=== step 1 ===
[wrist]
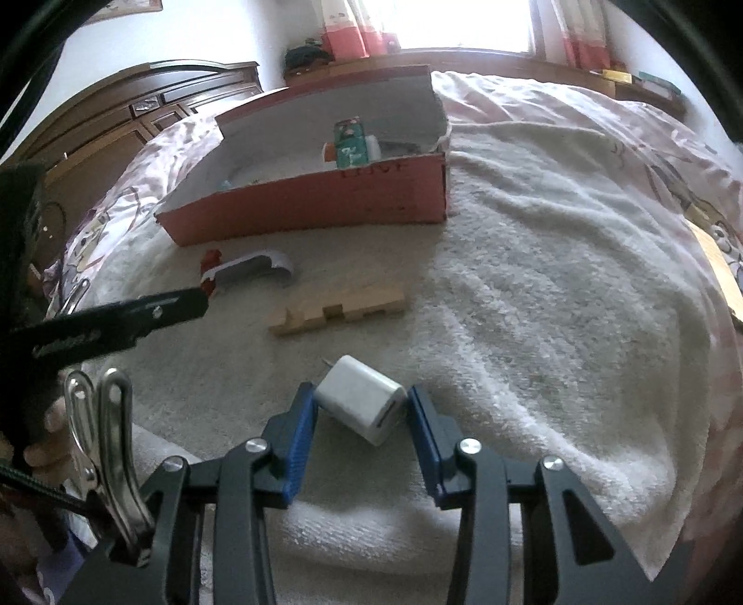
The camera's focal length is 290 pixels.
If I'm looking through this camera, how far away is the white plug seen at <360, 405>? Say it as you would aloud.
ten centimetres
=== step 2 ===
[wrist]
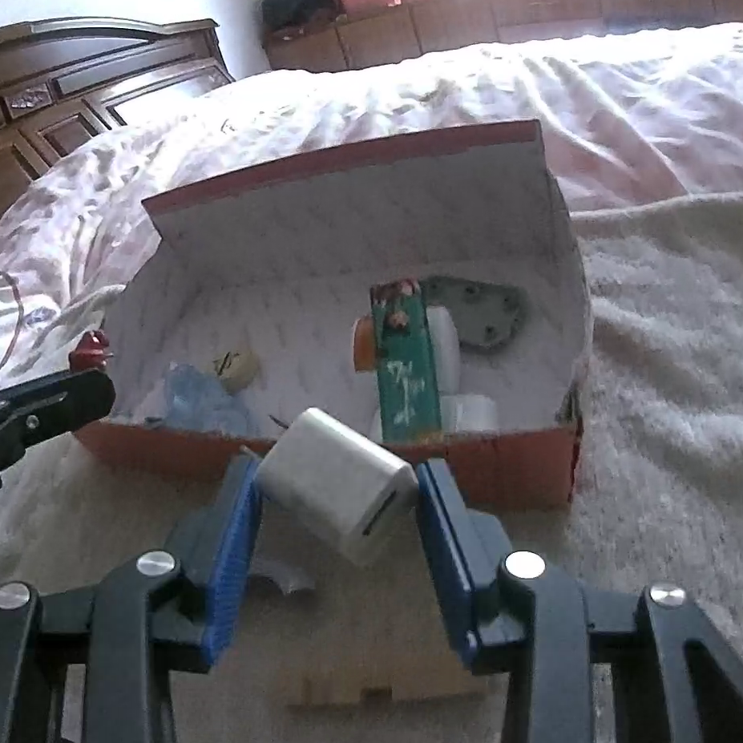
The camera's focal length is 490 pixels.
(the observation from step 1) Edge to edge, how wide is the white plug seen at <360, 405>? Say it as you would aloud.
three centimetres
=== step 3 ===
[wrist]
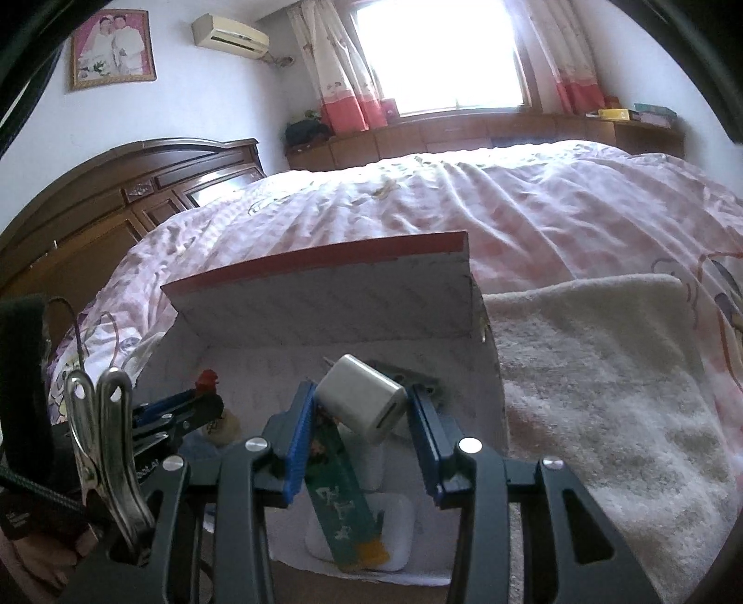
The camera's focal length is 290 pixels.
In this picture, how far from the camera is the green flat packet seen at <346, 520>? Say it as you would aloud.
ten centimetres
